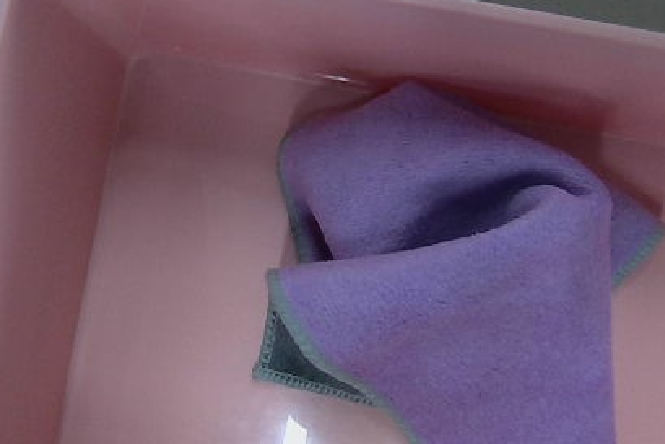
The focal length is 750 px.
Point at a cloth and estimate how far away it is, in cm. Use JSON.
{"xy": [462, 343], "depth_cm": 27.4}
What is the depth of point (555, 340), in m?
0.278
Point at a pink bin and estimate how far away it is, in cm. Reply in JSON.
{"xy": [25, 278], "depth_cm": 28.6}
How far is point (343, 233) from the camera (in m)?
0.289
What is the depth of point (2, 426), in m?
0.291
